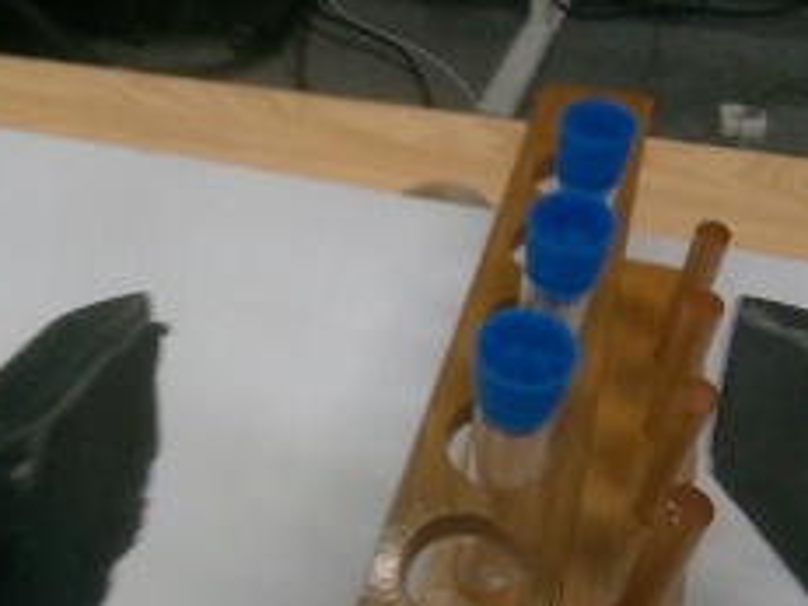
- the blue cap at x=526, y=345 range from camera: 12.9 centimetres
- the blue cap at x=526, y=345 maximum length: 2.1 centimetres
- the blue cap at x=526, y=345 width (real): 1.5 centimetres
